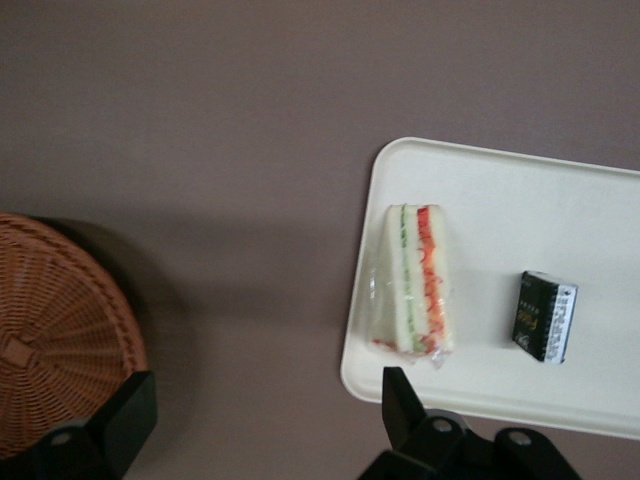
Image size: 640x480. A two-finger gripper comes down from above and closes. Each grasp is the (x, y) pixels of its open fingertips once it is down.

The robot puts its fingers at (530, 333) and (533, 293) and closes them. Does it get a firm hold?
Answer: No

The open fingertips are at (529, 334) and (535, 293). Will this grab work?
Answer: No

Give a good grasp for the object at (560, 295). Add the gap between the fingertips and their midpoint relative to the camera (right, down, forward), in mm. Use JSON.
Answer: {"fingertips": [[508, 310], [575, 310]], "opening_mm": 62, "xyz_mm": [200, 60, 352]}

